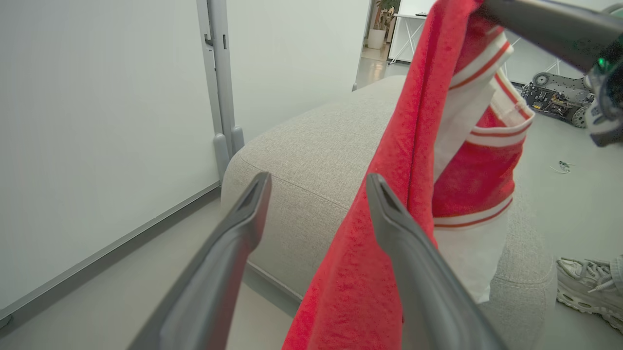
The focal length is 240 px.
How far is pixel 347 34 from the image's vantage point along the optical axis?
1139mm

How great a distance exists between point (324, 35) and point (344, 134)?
697 mm

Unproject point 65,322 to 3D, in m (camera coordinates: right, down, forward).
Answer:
(-0.505, 0.318, 0.443)

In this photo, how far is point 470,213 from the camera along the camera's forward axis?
0.194 metres

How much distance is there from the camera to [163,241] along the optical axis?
2.082 ft

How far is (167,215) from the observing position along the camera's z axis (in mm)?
637

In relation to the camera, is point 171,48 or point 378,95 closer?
point 171,48

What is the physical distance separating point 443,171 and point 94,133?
580mm

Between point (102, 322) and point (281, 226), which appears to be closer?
point (281, 226)

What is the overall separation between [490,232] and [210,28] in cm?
68.3

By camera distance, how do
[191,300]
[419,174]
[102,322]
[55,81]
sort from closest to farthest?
[191,300] < [419,174] < [55,81] < [102,322]

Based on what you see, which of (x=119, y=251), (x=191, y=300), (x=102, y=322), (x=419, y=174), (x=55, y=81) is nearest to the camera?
(x=191, y=300)

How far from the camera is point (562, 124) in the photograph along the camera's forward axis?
205.2cm

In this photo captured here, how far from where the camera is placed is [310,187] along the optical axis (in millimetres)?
369

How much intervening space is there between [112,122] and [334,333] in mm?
548

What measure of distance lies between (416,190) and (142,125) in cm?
58.0

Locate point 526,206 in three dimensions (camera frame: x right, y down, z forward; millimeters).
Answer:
(320, 59, 343)

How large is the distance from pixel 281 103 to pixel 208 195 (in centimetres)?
42.5

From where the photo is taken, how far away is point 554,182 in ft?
4.214

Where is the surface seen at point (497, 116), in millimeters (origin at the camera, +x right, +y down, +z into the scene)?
(127, -35, 159)

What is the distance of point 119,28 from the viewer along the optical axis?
413 millimetres

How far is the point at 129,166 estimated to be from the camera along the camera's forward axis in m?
0.511

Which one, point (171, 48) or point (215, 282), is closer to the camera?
point (215, 282)
